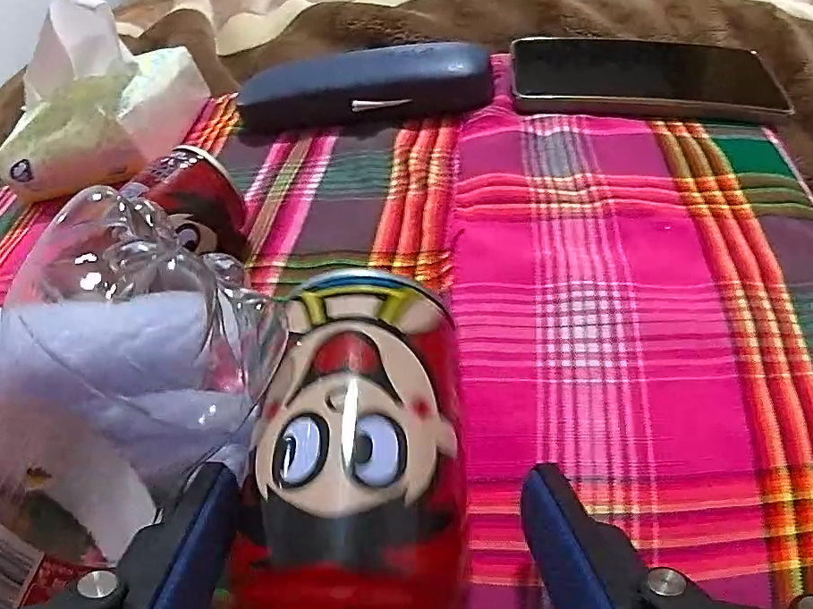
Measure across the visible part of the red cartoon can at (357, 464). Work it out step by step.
True size ~ 4.4 cm
Endpoints: (249, 460), (463, 468)
Apparent size = sqrt((463 - 249)**2 + (468 - 460)**2) = 214 px
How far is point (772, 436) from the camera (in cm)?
12.7
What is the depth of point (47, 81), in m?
0.29
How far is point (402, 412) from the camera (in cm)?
11.0
